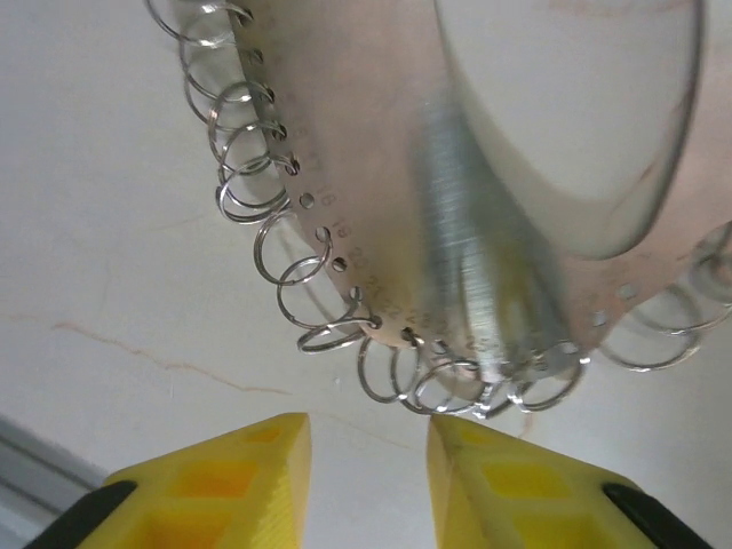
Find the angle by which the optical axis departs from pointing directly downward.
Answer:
approximately 24°
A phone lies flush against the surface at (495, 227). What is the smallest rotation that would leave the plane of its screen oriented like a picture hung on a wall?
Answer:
approximately 90°
